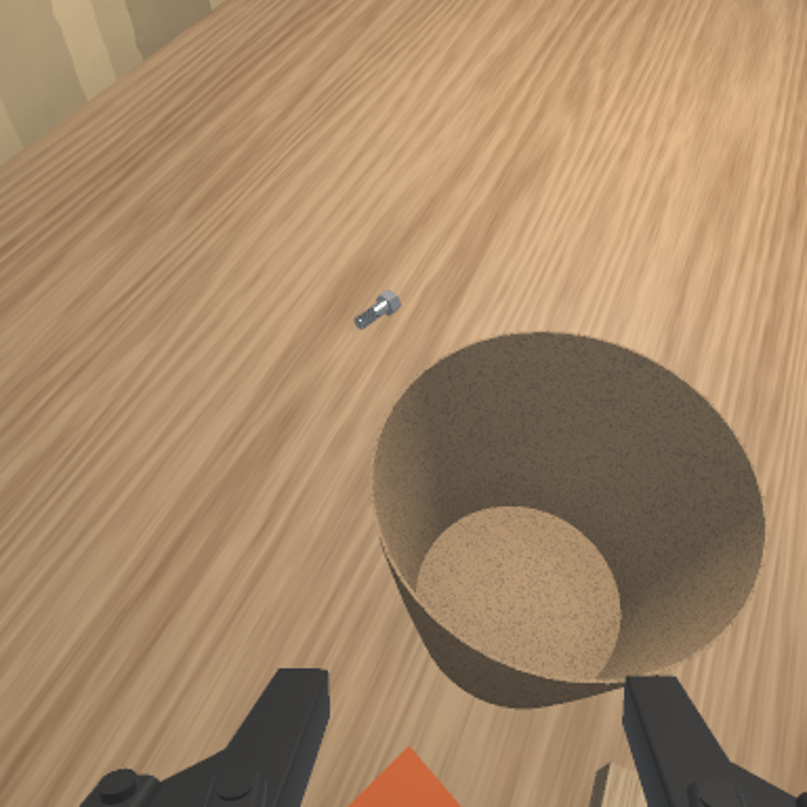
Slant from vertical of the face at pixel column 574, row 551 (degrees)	90
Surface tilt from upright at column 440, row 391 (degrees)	8
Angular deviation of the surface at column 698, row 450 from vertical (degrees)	8
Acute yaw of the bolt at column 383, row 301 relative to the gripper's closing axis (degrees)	50
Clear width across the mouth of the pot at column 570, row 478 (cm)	15.8
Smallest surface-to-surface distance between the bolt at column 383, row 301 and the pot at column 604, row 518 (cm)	15.8
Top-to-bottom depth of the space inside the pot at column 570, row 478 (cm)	13.1
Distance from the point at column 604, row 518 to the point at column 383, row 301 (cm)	22.4
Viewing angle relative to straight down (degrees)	37
